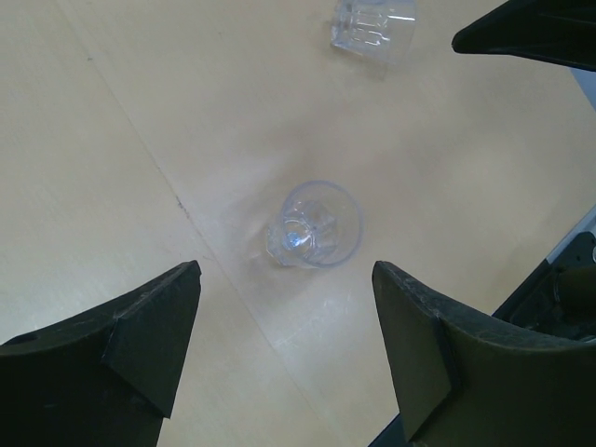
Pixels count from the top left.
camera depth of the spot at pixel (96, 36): 30.1 centimeters
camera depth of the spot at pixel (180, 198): 29.7 centimeters
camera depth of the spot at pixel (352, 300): 33.3 centimeters
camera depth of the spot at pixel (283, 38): 36.8 centimeters
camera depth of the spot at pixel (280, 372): 29.6 centimeters
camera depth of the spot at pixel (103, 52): 30.0 centimeters
